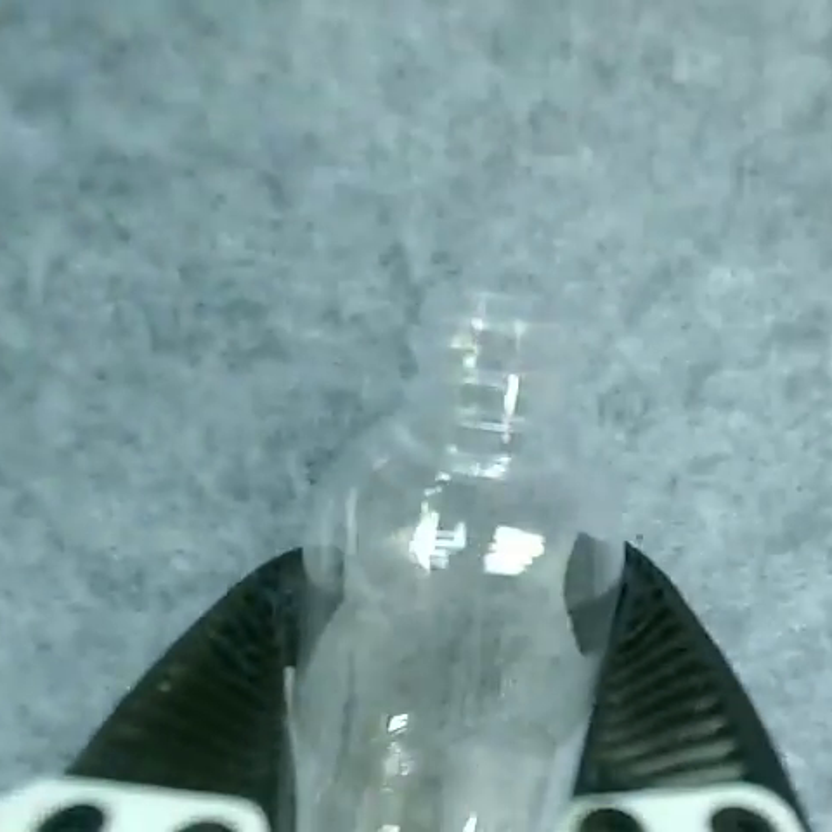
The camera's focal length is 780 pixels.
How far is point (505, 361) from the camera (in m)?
0.115
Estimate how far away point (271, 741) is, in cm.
8.5
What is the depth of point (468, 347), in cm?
11.6
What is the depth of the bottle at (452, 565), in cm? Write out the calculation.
True size ≈ 4.7 cm
Opposite edges: (303, 554), (619, 579)
Size in the image = √((619 − 303)² + (579 − 554)²) = 317 px
Depth = focal length × true size ÷ size in the image = 780 × 4.7 ÷ 317 = 11.6 cm
